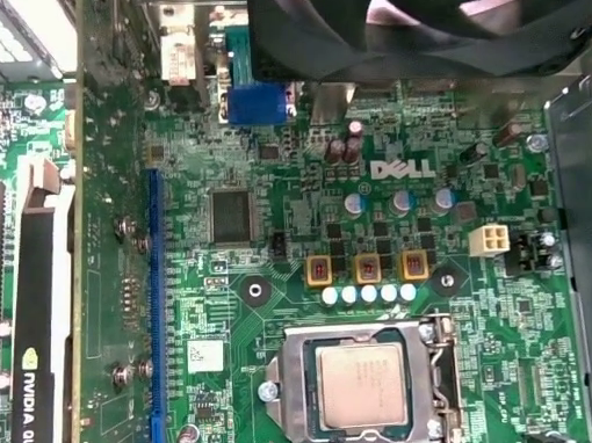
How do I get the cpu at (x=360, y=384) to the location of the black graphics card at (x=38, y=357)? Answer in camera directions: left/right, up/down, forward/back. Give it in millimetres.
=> 82 mm to the left, 22 mm up, 67 mm back
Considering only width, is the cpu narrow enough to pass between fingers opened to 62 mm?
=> Yes
